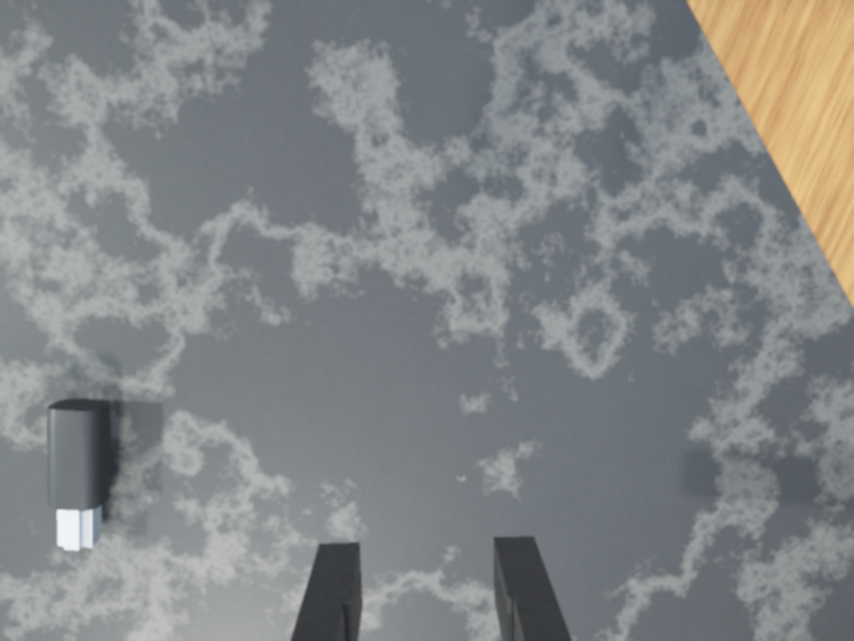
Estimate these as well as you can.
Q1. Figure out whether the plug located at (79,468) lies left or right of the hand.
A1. Going by the photo, left.

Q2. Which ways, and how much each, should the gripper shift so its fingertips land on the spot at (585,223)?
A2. Move 0.057 meters to the right, 0.081 meters up and 0.084 meters forward.

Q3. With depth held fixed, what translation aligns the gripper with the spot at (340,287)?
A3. 0.029 meters to the left and 0.059 meters up, then it's aligned.

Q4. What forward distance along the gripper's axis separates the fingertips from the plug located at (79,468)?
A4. Something like 0.063 meters.

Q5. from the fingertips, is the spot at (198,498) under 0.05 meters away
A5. no

